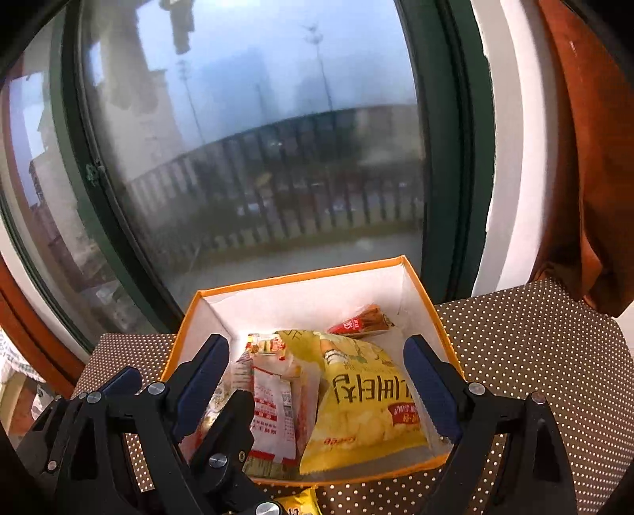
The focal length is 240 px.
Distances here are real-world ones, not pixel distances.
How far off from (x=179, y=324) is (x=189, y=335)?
0.476 meters

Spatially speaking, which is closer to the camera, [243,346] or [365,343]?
[365,343]

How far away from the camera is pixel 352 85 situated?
0.329 m

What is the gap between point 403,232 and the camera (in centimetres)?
50.6

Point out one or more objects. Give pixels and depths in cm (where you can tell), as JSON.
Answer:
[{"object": "big yellow chip bag", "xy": [365, 404], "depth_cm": 17.0}, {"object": "red-and-white sachet", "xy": [274, 412], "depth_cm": 22.9}, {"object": "red stick packet", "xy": [361, 321], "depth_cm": 28.2}, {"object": "small yellow packet", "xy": [299, 505]}, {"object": "orange curtain", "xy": [594, 159]}, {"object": "orange box", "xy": [190, 317], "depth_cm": 28.9}]

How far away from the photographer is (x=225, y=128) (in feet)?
1.234

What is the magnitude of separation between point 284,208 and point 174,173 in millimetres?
255

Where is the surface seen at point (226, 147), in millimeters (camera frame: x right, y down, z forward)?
(-170, -238, 400)

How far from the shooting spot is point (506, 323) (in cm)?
28.6

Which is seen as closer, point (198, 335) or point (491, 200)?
point (198, 335)

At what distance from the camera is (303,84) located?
1.084ft

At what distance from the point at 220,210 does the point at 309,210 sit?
0.191 m

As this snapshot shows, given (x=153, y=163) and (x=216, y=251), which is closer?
(x=153, y=163)

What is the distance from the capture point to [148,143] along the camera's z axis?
0.375 m

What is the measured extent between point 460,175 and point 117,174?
76.2 centimetres

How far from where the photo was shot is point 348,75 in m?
0.316

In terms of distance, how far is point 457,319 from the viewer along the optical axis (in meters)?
0.326

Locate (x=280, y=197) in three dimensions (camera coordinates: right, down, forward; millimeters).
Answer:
(-69, -148, 465)
